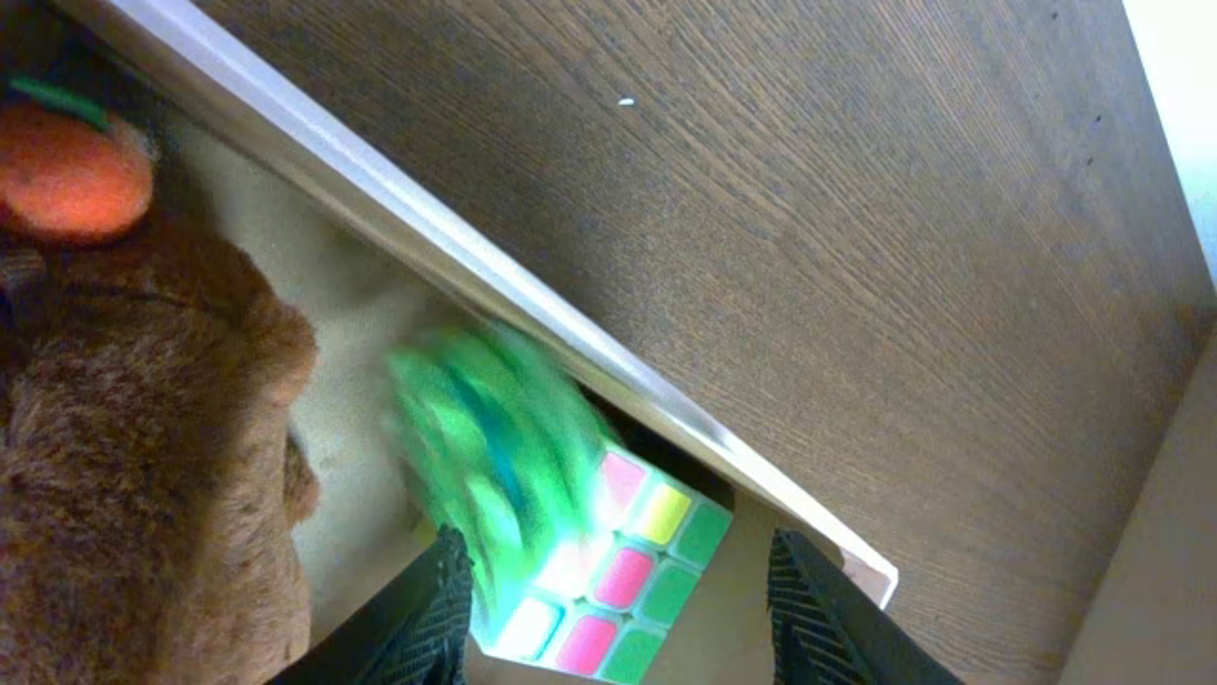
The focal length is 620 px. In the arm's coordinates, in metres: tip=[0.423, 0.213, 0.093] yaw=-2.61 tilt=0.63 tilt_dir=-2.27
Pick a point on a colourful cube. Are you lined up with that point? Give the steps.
Colourful cube: at (605, 596)
Going straight down, the gripper lands at: (464, 445)
Gap right in the picture ≈ 0.030 m
Gap up in the picture ≈ -0.042 m
Picture right, in the arm's axes = (cos(yaw), sin(yaw)) = (cos(-2.61), sin(-2.61)) = (-0.862, -0.507)
Picture up, in the arm's axes = (-sin(yaw), cos(yaw)) = (0.507, -0.862)
Move = gap right × picture right + gap up × picture up = 0.030 × (-0.862, -0.507) + (-0.042) × (0.507, -0.862) = (-0.047, 0.021) m
Goal = tip + move = (0.423, 0.213) + (-0.047, 0.021) = (0.376, 0.234) m
Distance to move = √((-0.047)² + 0.021²) = 0.051 m
Lined up (within 0.02 m)? 0.051 ≥ 0.02, so no
